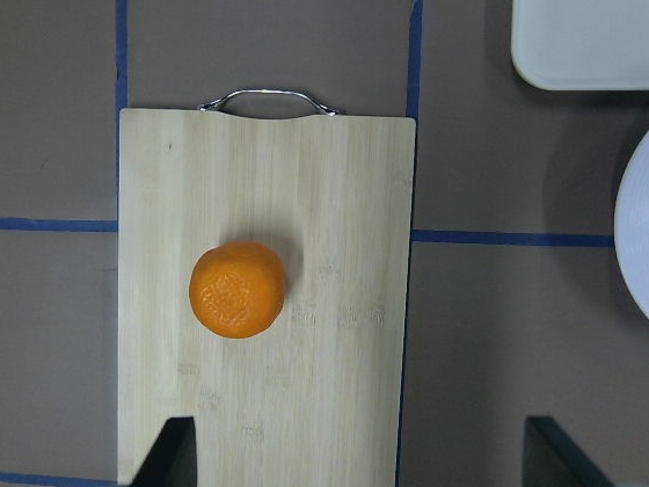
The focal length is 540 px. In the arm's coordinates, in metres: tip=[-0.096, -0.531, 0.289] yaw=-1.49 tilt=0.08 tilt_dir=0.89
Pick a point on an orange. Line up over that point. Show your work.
Orange: pixel (238, 290)
Spot straight below the gripper: (352, 287)
Offset right in the image ≈ -0.080 m
Offset up in the image ≈ 0.010 m
Image right, in the arm's axes = (cos(yaw), sin(yaw)) = (cos(-1.49), sin(-1.49)) = (0.081, -0.997)
Image up, in the arm's axes = (-sin(yaw), cos(yaw)) = (0.997, 0.081)
Move = offset right * image right + offset up * image up = -0.080 * (0.081, -0.997) + 0.010 * (0.997, 0.081) = (0.003, 0.081) m
Target = tip + move = (-0.096, -0.531) + (0.003, 0.081) = (-0.093, -0.450) m
Distance to move = sqrt(0.003^2 + 0.081^2) = 0.081 m
Already lined up (within 0.02 m)? 0.081 >= 0.02, so no
